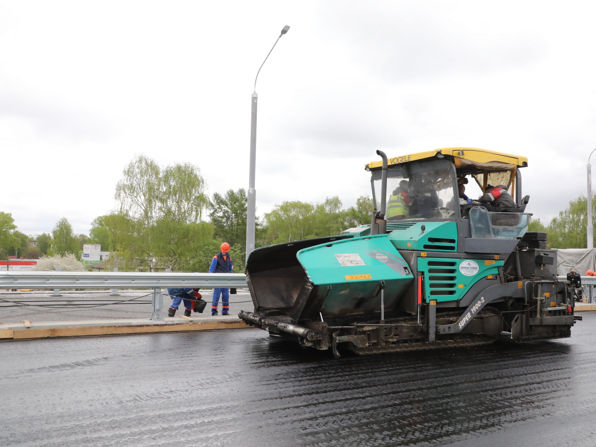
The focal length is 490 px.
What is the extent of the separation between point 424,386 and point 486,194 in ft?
10.8

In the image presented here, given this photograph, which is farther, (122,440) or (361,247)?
(361,247)

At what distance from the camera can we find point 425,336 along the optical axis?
649 centimetres

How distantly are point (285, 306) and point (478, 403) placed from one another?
141 inches

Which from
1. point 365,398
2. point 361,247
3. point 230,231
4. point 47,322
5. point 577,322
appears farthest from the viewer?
point 230,231

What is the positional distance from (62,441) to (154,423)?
659 mm

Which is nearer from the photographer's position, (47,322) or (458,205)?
(458,205)

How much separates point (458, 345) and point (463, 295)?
2.60 feet

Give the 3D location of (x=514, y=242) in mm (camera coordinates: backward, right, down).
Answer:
(-7252, 3239, 283)

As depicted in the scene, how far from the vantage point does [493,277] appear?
7.11 metres

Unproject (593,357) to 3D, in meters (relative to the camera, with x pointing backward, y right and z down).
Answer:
(-6.74, 4.13, 1.88)

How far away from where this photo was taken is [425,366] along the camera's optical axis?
236 inches

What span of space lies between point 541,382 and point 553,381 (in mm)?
186

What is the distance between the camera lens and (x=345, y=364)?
19.6 feet

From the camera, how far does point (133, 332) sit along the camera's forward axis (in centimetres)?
809

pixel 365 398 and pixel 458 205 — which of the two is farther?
pixel 458 205

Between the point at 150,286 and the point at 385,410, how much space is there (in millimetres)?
5618

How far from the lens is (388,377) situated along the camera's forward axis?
17.8 ft

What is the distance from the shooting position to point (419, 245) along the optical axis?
6363 millimetres

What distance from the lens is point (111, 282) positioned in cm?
853

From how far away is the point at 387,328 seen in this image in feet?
20.6

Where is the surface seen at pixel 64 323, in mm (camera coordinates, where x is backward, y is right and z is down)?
(-7895, -3740, 1593)

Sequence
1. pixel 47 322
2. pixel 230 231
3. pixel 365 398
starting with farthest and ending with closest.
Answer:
pixel 230 231 > pixel 47 322 > pixel 365 398
